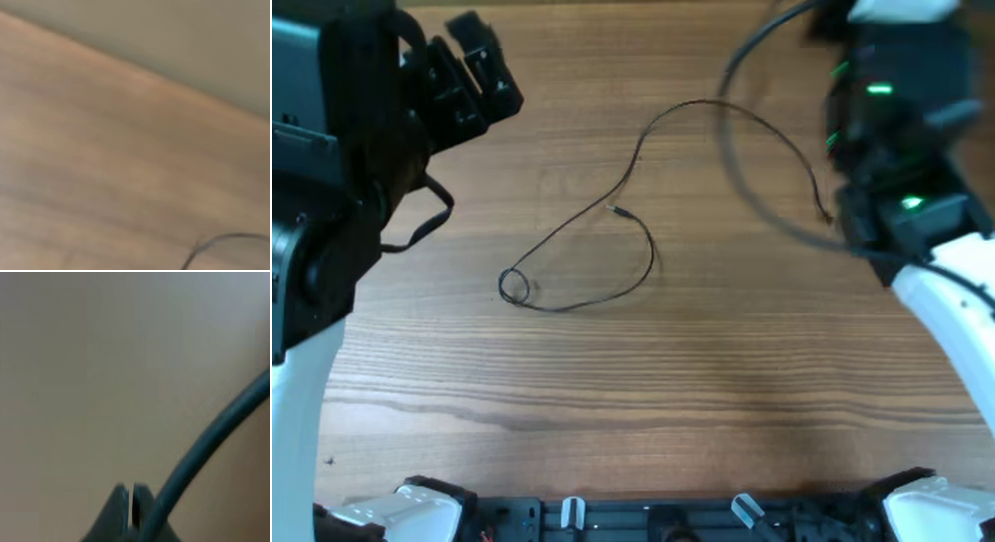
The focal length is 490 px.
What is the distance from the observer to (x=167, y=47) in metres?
0.65

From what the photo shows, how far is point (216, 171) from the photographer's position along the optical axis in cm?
64.5

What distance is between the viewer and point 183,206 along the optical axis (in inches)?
23.87

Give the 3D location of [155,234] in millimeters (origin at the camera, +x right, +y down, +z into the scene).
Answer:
(25, 120, 577)

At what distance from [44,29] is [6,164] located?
0.675ft

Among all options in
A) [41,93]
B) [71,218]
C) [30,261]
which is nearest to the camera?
[30,261]

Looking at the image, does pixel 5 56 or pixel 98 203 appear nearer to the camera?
pixel 98 203

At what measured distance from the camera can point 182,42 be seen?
639 millimetres

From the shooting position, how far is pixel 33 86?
0.63m

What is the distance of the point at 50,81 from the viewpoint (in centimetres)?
63.7

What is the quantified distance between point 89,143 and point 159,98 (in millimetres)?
126

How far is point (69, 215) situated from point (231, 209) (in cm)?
21.0

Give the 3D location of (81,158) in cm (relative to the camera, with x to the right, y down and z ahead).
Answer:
(-6.4, 2.9, 59.8)

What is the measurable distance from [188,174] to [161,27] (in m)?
0.19

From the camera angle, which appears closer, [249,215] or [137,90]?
[249,215]

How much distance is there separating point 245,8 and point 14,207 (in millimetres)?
349

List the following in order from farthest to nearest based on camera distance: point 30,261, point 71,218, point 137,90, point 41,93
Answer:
point 137,90, point 41,93, point 71,218, point 30,261

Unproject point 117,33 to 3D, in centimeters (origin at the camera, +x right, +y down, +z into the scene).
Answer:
(-2.2, -13.3, 65.6)

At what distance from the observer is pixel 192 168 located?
63.6 centimetres

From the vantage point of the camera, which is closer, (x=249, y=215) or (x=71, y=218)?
(x=71, y=218)

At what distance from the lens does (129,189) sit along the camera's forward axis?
59.7cm

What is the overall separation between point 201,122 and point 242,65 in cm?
9.5

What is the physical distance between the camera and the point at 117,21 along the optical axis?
2.093ft
